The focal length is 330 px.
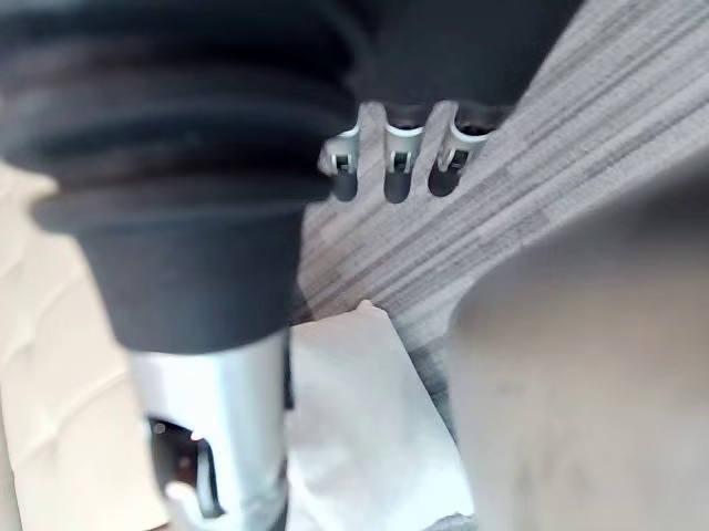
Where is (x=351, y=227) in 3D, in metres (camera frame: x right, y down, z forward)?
(0.016, -0.106, 0.710)

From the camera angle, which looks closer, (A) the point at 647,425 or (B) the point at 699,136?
(A) the point at 647,425

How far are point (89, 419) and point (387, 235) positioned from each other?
57.6 centimetres

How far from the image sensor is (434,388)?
1.947ft

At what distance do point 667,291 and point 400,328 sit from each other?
1.839ft

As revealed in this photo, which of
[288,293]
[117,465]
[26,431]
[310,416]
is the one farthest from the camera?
[26,431]

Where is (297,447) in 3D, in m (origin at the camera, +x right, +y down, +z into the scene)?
(-0.051, 0.186, 0.364)

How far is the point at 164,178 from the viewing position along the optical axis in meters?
0.047

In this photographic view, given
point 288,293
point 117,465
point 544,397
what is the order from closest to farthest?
point 288,293 → point 544,397 → point 117,465

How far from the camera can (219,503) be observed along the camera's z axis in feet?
0.257

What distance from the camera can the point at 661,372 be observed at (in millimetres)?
78

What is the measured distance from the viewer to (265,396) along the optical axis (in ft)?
0.245

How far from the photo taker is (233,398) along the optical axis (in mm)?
69

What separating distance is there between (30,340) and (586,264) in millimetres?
872

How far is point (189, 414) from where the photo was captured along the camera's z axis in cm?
7.0

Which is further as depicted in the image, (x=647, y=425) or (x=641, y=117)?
(x=641, y=117)

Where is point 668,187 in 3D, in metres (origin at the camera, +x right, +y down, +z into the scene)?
(0.102, -0.028, 0.104)

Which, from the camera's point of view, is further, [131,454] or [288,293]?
[131,454]

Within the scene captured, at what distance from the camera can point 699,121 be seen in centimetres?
43.3

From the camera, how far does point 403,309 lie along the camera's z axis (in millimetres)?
636

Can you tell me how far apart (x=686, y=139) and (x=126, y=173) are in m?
0.652

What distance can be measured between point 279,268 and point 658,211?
0.111 meters

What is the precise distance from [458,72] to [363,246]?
626 mm
